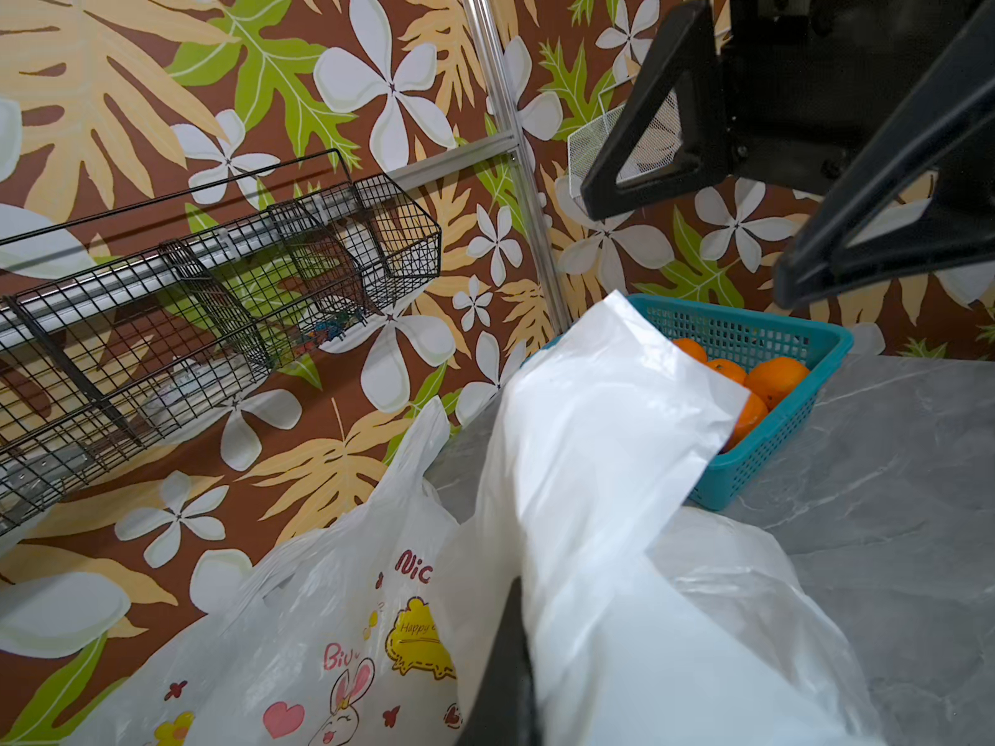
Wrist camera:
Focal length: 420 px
Q1. Camera frame question: should the TCP go up or down to point at the plastic bag at column 321, row 661? Tell me briefly.
A1. Down from the camera's view.

Q2. Should the jaws be shifted right to match up with the plastic bag at column 321, row 661? Write 1 for yes and 0 for no.
A2. 0

Q3. How far must you still advance to be level with the plastic bag at column 321, row 661? Roughly is fine. Tell me briefly.
A3. Around 6 inches forward.

